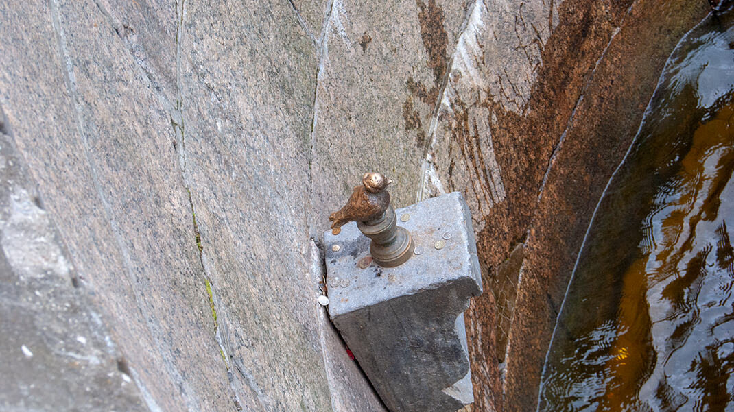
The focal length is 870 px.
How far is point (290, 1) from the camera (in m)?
1.751
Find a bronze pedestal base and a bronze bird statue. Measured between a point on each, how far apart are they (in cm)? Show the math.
Bronze pedestal base: at (387, 240), depth ~ 165.1 cm
Bronze bird statue: at (363, 202), depth ~ 154.4 cm
Gap across the image ~ 8.4 cm
Depth gap = 165.1 - 154.4 = 10.7 cm
Total distance = sqrt(gap across the image**2 + depth gap**2) = sqrt(8.4**2 + 10.7**2) = 13.6 cm
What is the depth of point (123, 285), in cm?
126.8
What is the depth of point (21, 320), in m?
1.049
